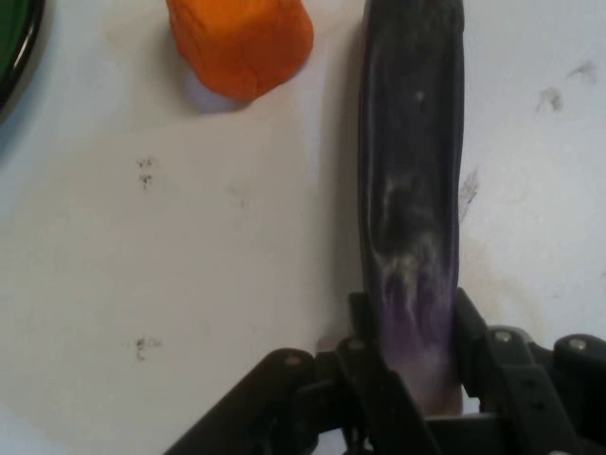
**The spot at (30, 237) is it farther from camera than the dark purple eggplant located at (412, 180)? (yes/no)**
Yes.

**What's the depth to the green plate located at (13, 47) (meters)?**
0.238 meters.

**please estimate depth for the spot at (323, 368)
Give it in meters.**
Approximately 0.139 meters.

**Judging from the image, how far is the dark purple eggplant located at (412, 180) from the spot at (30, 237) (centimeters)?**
~16.5 centimeters

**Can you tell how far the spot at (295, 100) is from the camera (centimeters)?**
About 25.5 centimeters from the camera.

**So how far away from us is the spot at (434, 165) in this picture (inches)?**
The depth is 7.3 inches.

